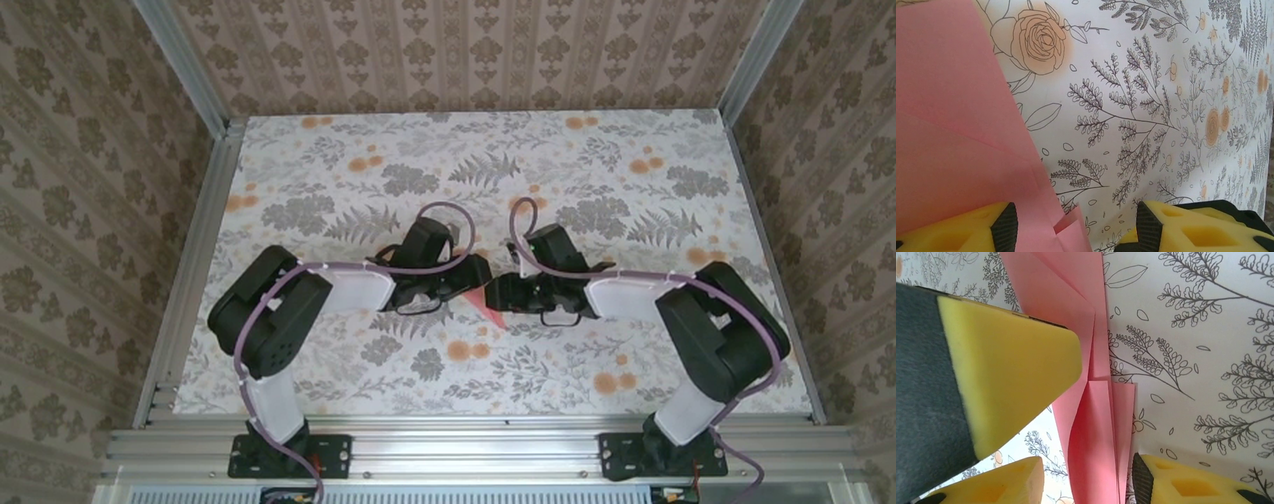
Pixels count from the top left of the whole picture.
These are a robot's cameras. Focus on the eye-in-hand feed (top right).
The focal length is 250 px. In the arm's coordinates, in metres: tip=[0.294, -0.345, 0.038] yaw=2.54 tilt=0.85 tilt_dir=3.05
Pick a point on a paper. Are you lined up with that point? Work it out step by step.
Paper: at (942, 127)
Going straight down, the gripper lands at: (1045, 198)
Offset right in the picture ≈ -0.040 m
Offset up in the picture ≈ 0.034 m
Picture right, in the arm's axes = (cos(yaw), sin(yaw)) = (cos(2.54), sin(2.54)) = (-0.824, 0.566)
Picture up, in the arm's axes = (-sin(yaw), cos(yaw)) = (-0.566, -0.824)
Move = offset right × picture right + offset up × picture up = -0.040 × (-0.824, 0.566) + 0.034 × (-0.566, -0.824) = (0.014, -0.051) m
Goal = tip + move = (0.294, -0.345) + (0.014, -0.051) = (0.308, -0.396) m
Distance to move = √(0.014² + (-0.051)²) = 0.053 m
Lined up (within 0.02 m)? 0.053 ≥ 0.02, so no
